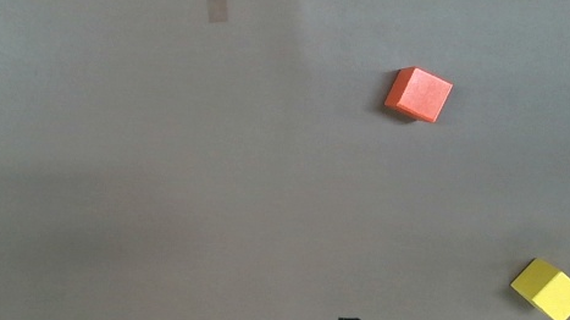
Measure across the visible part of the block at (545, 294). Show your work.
Physical size ≈ 5.1 cm
Endpoints: (536, 306), (563, 273)
Size in pixels = √((563 - 536)² + (306 - 273)²) = 43 px
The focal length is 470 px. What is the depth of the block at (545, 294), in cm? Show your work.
Distance = focal length × physical size / size in pixels = 470 × 5.1 / 43 = 55.7 cm
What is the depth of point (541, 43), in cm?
57.5
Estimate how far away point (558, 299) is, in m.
0.568
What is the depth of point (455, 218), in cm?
60.4
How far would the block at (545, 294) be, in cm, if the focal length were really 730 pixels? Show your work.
Distance = focal length × physical size / size in pixels = 730 × 5.1 / 43 = 86.6 cm
